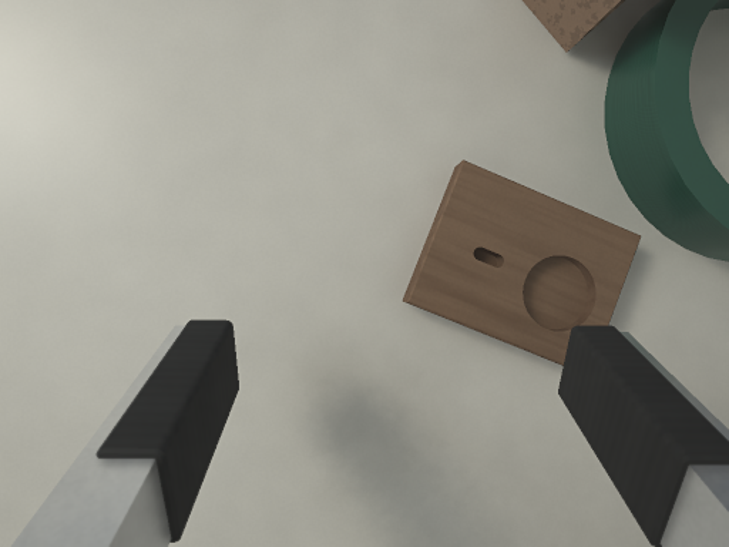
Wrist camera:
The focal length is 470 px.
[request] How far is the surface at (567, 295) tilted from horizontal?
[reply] 0°.
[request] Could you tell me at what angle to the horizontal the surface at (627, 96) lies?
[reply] 90°.
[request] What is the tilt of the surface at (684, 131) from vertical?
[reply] 90°.
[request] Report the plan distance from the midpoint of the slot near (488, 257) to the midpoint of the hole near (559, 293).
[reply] 2.4 centimeters.
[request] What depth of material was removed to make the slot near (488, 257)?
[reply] 0.5 centimeters.
